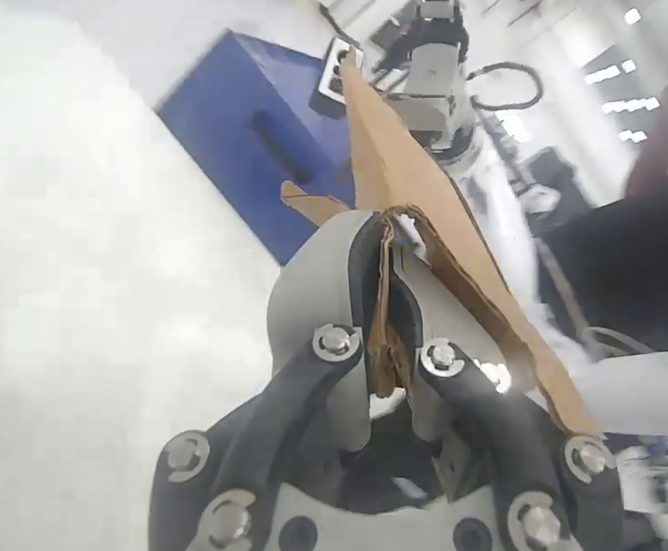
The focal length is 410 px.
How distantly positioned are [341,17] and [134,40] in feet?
16.831

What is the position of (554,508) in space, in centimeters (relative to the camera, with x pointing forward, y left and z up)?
(5.9, -3.3, -3.6)

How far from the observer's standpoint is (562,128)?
5.985 metres

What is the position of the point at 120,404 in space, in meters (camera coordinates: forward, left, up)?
(0.388, 0.187, -0.113)

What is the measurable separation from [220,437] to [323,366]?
0.023 m

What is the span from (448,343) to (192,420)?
399 millimetres

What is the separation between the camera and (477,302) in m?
0.107

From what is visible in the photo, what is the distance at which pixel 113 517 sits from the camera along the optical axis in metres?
0.336

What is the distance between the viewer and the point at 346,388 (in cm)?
8.8

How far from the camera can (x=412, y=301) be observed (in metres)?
0.109

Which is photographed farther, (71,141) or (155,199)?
(155,199)

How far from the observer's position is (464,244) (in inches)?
4.48

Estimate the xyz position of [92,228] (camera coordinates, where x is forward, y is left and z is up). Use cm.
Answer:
(46.5, 25.7, 5.1)

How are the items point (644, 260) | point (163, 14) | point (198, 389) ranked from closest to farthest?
point (198, 389), point (644, 260), point (163, 14)

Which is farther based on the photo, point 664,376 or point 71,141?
point 71,141

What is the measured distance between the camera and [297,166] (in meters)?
0.692

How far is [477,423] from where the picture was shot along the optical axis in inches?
2.94

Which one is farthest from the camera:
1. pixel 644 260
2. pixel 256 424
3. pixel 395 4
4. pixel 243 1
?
pixel 395 4

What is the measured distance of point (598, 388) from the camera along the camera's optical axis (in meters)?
0.463

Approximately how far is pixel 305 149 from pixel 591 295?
52.7 centimetres

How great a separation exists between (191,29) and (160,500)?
3.226 metres

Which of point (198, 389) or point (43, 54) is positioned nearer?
point (198, 389)

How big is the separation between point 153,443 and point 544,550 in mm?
401
